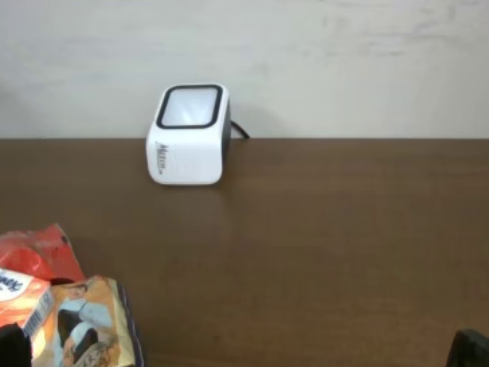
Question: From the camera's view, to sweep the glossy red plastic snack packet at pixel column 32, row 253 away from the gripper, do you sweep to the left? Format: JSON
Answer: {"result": "yes"}

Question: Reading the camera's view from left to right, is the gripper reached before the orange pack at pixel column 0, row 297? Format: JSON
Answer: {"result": "no"}

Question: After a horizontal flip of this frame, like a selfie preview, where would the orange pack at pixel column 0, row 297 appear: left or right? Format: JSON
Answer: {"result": "right"}

